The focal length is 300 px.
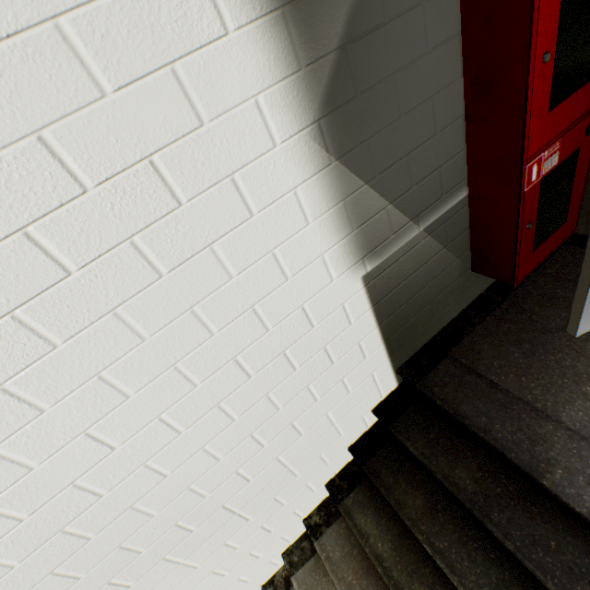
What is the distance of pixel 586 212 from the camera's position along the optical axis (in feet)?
7.19

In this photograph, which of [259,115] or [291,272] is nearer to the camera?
[259,115]

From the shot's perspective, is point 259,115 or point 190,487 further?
point 190,487

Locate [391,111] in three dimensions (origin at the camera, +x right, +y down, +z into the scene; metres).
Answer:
(0.41, -0.78, 1.26)

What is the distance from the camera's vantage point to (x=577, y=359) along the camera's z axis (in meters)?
1.70

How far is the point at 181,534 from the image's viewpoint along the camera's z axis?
5.41ft

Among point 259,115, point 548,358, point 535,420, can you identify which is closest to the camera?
point 259,115

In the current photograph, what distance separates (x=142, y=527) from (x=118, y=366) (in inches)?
38.8

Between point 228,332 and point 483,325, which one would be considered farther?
point 483,325

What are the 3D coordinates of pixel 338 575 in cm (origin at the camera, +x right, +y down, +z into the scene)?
(29, 187, 197)

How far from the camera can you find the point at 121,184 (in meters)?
0.89

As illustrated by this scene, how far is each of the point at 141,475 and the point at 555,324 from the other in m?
2.52

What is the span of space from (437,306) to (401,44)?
150 centimetres

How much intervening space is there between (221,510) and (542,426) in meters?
1.84

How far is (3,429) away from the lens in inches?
39.1

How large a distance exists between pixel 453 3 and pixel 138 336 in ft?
5.98

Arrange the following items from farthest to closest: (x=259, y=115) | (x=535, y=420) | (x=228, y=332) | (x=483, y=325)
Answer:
1. (x=483, y=325)
2. (x=535, y=420)
3. (x=228, y=332)
4. (x=259, y=115)

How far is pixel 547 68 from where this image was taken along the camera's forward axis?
1.21m

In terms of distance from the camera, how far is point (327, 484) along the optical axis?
2230mm

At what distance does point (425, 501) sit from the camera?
70.5 inches

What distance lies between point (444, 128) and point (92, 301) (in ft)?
5.58

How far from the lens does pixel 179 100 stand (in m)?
0.88

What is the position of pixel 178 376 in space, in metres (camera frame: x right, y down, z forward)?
(-0.49, 0.34, 1.25)
